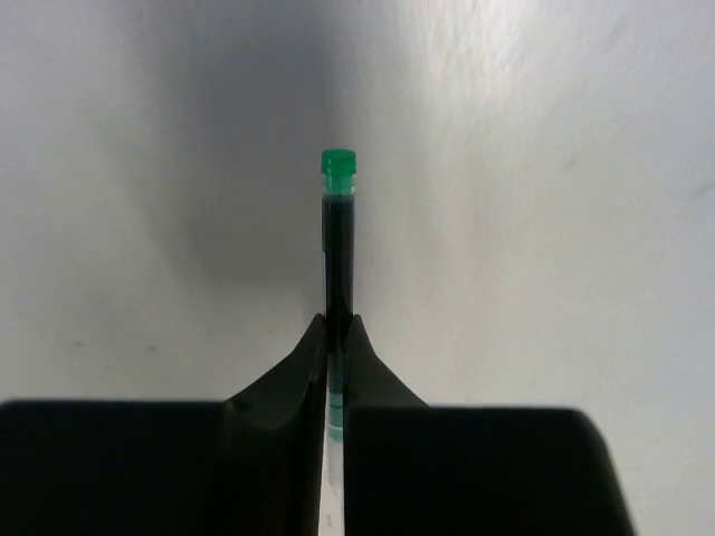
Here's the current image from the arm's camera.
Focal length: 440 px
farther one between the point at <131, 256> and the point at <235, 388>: the point at <235, 388>
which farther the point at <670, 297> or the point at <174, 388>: the point at <174, 388>
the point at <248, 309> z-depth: 19.9 cm
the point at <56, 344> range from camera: 21.2 cm
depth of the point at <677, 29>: 13.5 cm
